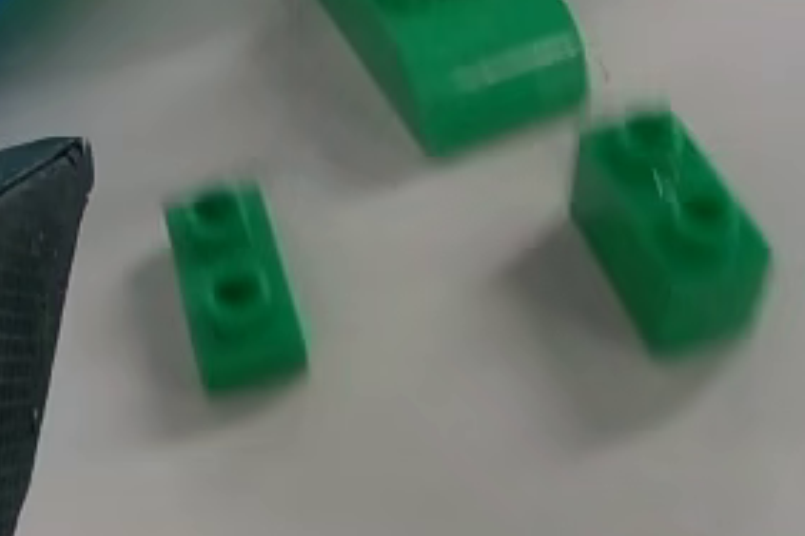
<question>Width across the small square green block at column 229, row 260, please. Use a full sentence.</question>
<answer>The width across the small square green block at column 229, row 260 works out to 0.015 meters.</answer>
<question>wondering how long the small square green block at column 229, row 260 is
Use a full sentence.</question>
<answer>The longest visible dimension of the small square green block at column 229, row 260 is 0.031 meters.</answer>
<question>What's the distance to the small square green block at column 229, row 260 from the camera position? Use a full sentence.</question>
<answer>The small square green block at column 229, row 260 appears at a camera distance of 0.166 meters.</answer>
